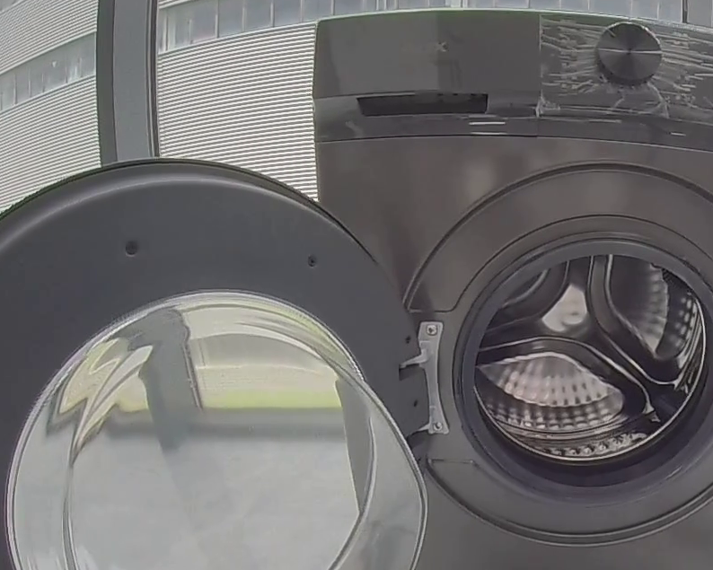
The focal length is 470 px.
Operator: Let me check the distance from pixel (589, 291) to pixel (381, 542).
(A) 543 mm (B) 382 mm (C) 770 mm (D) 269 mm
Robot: A
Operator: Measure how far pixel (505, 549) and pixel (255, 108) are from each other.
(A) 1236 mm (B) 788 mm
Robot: A
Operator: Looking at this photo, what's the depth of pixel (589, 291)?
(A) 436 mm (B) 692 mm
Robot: B
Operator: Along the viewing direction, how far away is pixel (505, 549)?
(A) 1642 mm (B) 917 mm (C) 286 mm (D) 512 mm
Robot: D
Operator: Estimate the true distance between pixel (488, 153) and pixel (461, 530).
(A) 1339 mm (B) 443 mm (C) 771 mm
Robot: B
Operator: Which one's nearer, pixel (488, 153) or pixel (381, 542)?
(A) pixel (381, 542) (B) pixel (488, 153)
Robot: A
